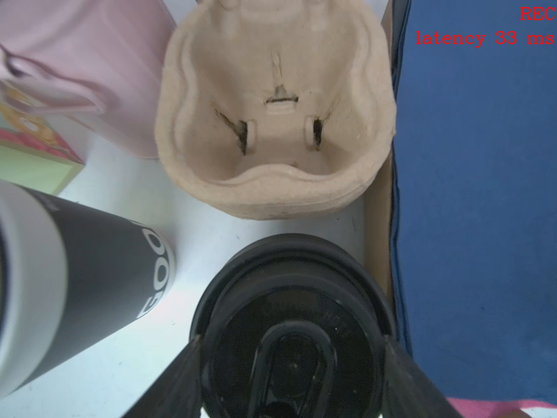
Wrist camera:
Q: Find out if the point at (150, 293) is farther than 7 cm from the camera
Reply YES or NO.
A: YES
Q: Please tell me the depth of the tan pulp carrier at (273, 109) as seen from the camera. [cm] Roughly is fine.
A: 15
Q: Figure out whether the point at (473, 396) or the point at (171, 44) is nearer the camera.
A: point at (473, 396)
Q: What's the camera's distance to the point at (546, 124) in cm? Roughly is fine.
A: 11
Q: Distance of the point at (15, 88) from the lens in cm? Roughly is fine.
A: 10
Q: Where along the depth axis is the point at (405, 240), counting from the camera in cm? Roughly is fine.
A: 11
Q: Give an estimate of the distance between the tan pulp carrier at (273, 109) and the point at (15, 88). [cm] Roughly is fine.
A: 12
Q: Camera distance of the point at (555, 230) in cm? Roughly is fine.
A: 11
